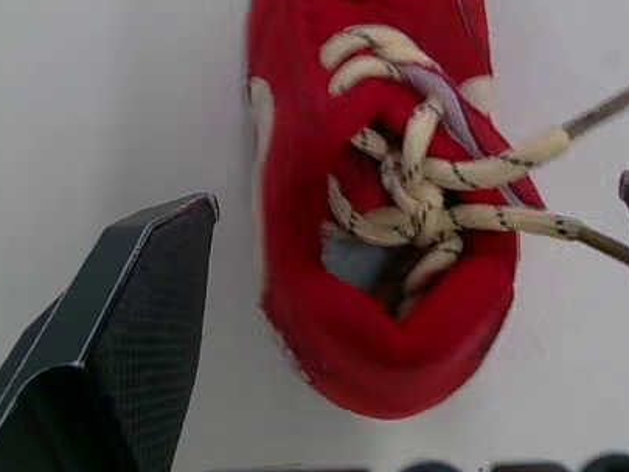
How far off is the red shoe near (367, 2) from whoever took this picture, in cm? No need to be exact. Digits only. 14
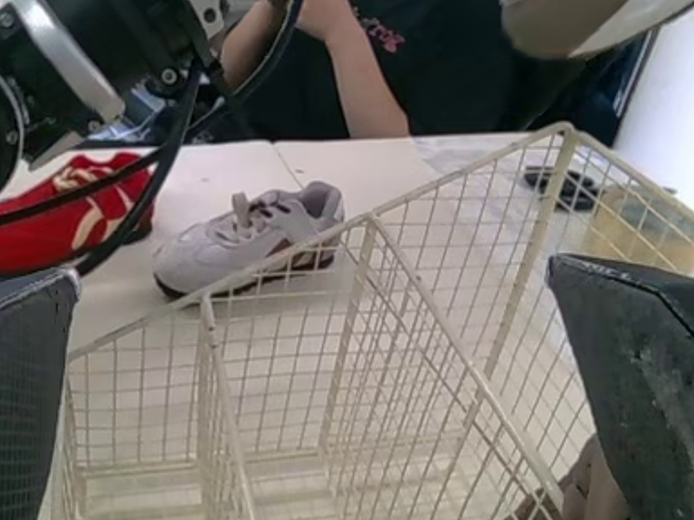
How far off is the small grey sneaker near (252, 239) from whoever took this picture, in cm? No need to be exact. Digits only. 53
